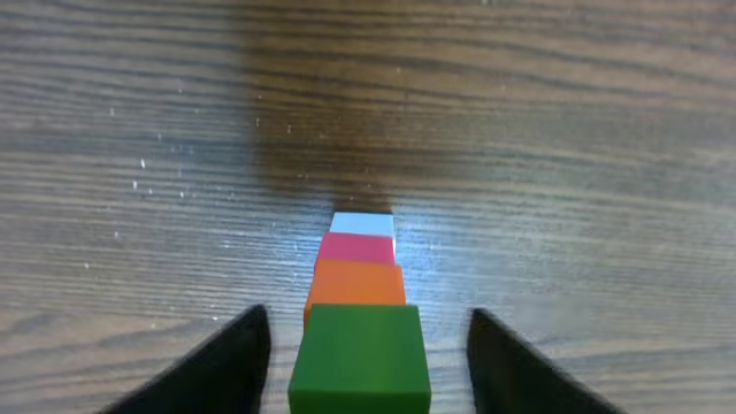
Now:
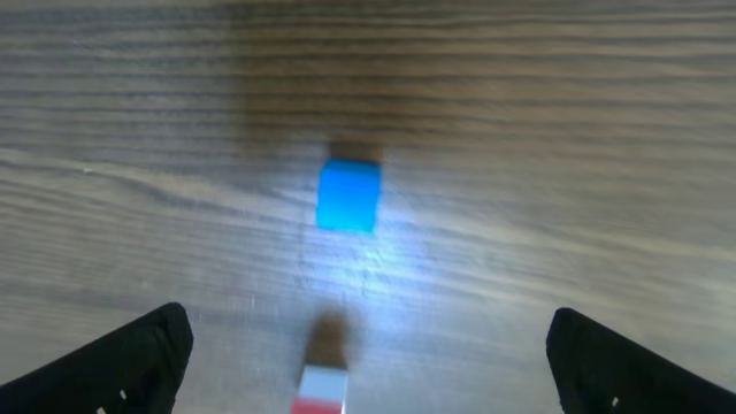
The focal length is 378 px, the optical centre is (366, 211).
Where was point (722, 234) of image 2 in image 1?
out of view
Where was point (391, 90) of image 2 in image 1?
out of view
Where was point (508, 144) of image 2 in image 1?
out of view
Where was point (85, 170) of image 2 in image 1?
out of view
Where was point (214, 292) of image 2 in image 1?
[204, 114]
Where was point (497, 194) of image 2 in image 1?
out of view
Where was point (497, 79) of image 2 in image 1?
out of view
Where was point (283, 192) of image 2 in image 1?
out of view
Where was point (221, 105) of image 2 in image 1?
out of view
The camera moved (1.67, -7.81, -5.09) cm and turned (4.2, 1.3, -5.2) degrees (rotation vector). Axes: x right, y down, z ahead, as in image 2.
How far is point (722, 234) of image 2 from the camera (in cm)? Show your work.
In image 1: out of view, so can't triangulate
Depth ≈ 18.9 cm
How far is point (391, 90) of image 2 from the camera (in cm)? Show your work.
In image 1: out of view, so can't triangulate
Depth ≈ 17.4 cm
